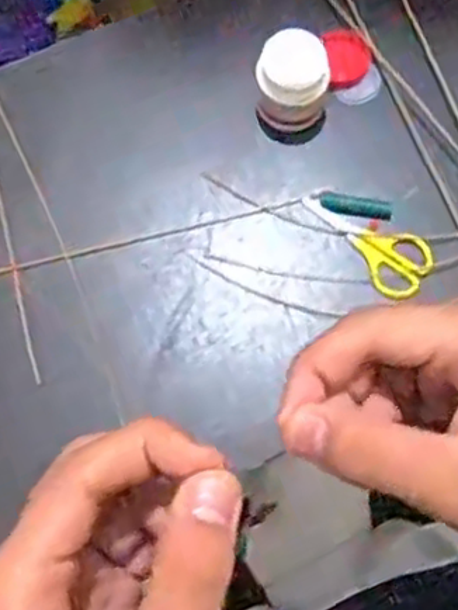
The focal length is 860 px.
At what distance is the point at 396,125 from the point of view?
72.1cm

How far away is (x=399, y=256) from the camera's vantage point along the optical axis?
0.695 meters

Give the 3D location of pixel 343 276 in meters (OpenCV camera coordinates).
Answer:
(0.093, -0.024, 0.697)

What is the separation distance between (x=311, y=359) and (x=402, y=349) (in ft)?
0.103

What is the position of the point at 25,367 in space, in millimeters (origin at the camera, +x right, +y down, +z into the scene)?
(-158, 47, 685)

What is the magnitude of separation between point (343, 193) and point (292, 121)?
77 mm

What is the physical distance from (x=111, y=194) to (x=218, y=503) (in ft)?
1.588

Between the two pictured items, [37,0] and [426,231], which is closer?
[426,231]

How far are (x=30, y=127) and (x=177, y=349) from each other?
0.744 ft

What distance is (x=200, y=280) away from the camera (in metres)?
0.705

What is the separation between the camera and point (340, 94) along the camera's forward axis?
2.378ft

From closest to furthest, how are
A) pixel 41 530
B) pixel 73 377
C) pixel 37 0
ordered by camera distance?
1. pixel 41 530
2. pixel 73 377
3. pixel 37 0

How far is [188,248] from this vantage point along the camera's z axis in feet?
2.319

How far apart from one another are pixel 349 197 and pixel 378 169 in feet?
0.118

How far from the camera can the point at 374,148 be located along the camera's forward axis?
72.0cm

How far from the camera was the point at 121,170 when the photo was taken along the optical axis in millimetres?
721

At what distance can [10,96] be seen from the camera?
723 mm

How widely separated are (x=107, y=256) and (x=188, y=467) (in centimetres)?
45.1

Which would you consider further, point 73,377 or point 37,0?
point 37,0

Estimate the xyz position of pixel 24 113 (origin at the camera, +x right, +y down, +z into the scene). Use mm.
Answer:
(-174, -164, 724)

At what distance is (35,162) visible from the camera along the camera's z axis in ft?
2.356

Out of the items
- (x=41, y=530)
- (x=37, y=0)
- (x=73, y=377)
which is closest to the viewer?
(x=41, y=530)

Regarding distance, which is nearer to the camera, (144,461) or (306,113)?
(144,461)
